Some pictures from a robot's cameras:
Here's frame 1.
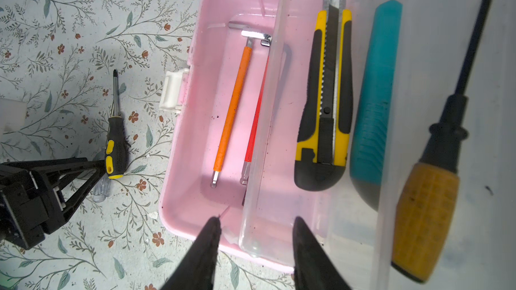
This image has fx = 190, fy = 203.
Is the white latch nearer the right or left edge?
Left

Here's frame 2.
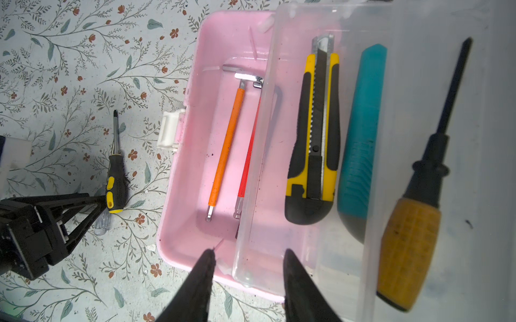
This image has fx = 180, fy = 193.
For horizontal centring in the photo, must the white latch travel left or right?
Right

